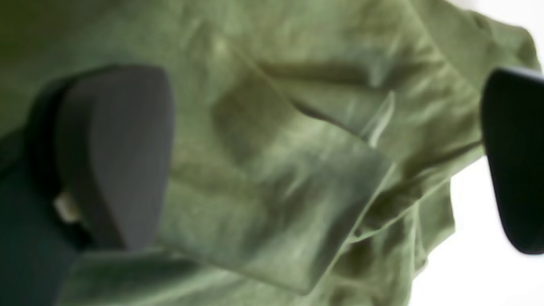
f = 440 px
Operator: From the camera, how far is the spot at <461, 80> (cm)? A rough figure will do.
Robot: It's roughly 16 cm from the lens.
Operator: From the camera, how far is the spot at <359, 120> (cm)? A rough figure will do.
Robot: It's roughly 16 cm from the lens.
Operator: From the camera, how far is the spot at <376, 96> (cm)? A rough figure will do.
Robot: It's roughly 16 cm from the lens.
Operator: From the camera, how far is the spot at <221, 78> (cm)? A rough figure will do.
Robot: It's roughly 15 cm from the lens.
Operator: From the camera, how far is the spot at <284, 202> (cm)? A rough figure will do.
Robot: It's roughly 16 cm from the lens.
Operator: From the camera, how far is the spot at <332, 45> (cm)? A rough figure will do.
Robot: It's roughly 16 cm from the lens.
